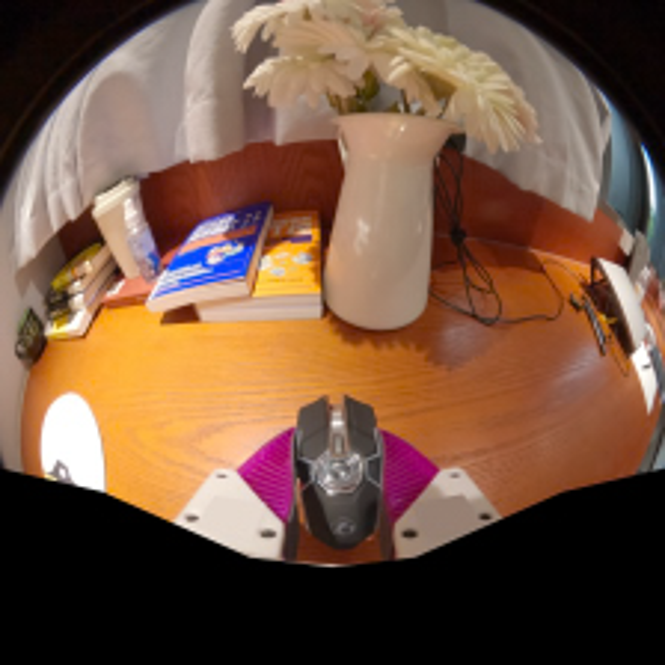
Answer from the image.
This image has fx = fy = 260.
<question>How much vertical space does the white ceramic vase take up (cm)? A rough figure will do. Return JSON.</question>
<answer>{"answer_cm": 21}</answer>
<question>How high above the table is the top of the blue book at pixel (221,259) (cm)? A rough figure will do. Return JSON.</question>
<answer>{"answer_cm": 6}</answer>
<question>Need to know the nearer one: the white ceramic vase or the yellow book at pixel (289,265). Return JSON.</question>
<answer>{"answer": "white ceramic vase"}</answer>
